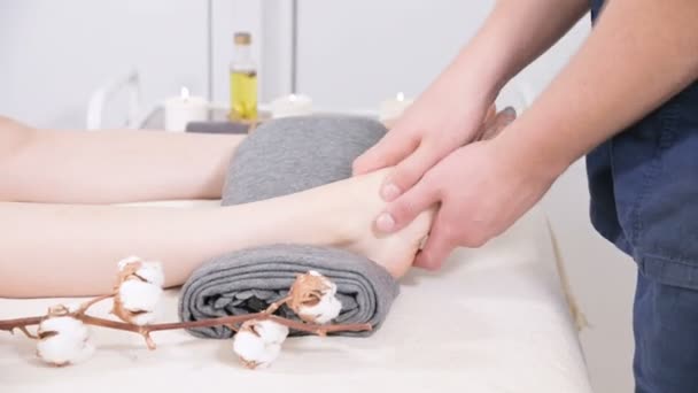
<question>What's the distance to the folded gray towel at pixel [276, 279] from the camera position (feet)? Round it. Answer in a sentence.</question>
<answer>I'd estimate 5 ft.</answer>
<question>What's the distance to the glass bottle of oil at pixel [243, 81] from the camera position (feet)? Round it. Answer in a sentence.</question>
<answer>I'd estimate 8 ft.</answer>
<question>What's the distance to pixel [332, 60] from the camera position (feet)? Round it. Answer in a sentence.</question>
<answer>I'd estimate 10 ft.</answer>
<question>What's the distance to the lit candle at pixel [184, 110] from the camera position (feet)? Round it. Answer in a sentence.</question>
<answer>I'd estimate 8 ft.</answer>
<question>What's the distance to pixel [320, 239] from the camera position (feet)? Round it. Answer in a sentence.</question>
<answer>I'd estimate 5 ft.</answer>
